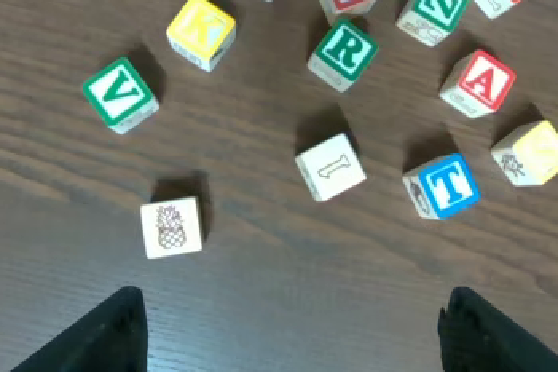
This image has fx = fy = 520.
sideways move needed to align with the pineapple cube @ (169, 227)? Reply in plain English.
In the left-right direction, the pineapple cube @ (169, 227) is displaced from the claw by 6.6 cm left.
Would the hand remain short of the pineapple cube @ (169, 227) following a 9.6 cm forward move along its axis? Yes or no?
Yes
